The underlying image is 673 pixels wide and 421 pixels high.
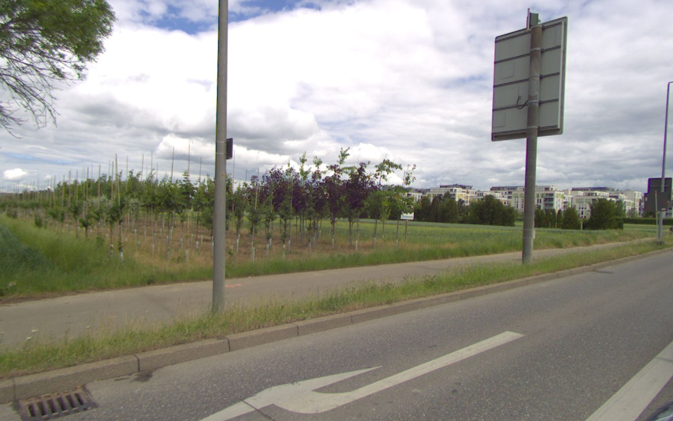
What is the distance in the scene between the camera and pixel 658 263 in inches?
621

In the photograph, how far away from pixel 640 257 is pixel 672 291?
9.51 metres

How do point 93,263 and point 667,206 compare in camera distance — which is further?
point 667,206

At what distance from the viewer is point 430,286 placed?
846 centimetres

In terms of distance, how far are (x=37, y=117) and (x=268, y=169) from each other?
20390 mm

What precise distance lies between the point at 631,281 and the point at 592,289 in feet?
6.75

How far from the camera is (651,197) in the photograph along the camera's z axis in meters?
25.1

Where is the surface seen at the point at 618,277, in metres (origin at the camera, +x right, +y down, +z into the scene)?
(7.28, 1.67, 11.92)

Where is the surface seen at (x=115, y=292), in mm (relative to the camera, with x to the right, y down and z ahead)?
(-5151, 1852, 9657)

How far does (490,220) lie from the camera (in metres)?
75.6

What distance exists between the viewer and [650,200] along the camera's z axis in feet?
82.4

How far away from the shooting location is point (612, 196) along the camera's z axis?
64.2 metres

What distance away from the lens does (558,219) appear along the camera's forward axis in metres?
77.0

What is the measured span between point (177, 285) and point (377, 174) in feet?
57.5

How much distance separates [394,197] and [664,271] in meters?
14.5

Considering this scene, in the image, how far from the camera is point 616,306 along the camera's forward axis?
310 inches

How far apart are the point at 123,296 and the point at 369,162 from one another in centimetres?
2083

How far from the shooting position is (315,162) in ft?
100

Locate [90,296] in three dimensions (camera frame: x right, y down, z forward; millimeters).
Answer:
(-5482, 1828, 9184)

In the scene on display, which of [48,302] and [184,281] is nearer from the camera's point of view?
[48,302]

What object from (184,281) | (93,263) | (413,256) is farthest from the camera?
(413,256)

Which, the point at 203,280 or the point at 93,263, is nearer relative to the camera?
the point at 203,280

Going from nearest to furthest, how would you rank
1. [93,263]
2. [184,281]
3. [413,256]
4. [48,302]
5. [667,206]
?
[48,302] < [184,281] < [93,263] < [413,256] < [667,206]
